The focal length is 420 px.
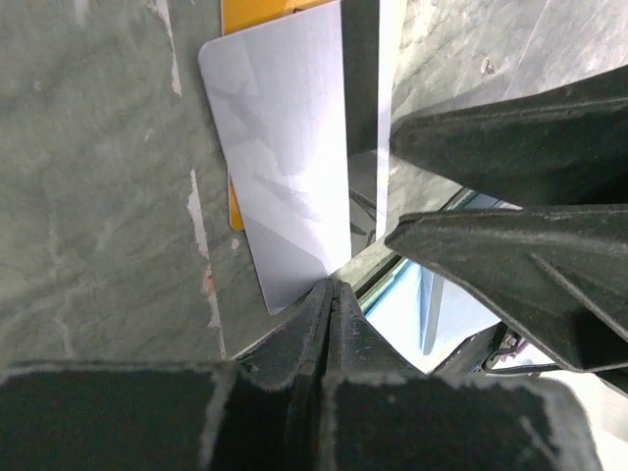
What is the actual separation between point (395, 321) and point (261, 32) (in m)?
0.137

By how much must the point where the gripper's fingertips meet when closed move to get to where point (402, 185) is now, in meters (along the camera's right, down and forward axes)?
(0.025, -0.037, 0.004)

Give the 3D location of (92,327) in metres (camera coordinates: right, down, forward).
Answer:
(-0.048, 0.020, 0.096)

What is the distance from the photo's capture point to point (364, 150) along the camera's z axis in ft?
0.419

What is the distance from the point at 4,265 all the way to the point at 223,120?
48mm

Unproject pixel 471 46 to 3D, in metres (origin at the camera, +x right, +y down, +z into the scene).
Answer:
(0.053, -0.064, 0.139)

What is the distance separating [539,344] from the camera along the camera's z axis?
0.403ft

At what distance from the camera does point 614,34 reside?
0.227m

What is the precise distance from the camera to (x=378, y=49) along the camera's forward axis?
0.111 meters

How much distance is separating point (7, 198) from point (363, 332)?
2.77 inches

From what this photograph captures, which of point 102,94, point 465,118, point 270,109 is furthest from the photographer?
point 465,118

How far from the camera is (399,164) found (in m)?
0.145

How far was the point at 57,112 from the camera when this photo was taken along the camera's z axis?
72 millimetres

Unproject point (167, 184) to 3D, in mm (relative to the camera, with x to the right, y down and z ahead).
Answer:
(-30, -11, 91)

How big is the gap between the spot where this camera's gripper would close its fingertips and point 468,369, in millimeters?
290

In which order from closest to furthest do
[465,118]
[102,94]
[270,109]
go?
[102,94] < [270,109] < [465,118]

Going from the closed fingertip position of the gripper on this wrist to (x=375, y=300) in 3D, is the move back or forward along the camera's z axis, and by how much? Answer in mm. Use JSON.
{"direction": "forward", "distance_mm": 20}

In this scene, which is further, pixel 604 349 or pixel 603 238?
pixel 604 349

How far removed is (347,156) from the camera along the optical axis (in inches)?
4.88

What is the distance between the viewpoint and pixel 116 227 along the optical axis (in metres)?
0.088

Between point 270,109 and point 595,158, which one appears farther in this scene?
point 595,158

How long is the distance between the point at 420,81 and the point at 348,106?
0.031m

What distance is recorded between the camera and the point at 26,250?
0.261ft

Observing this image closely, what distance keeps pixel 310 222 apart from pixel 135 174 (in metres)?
0.055

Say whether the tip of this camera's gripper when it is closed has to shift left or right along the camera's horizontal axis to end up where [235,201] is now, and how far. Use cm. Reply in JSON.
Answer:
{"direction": "left", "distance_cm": 2.6}

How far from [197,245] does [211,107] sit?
0.110 ft

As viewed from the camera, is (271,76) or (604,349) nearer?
(271,76)
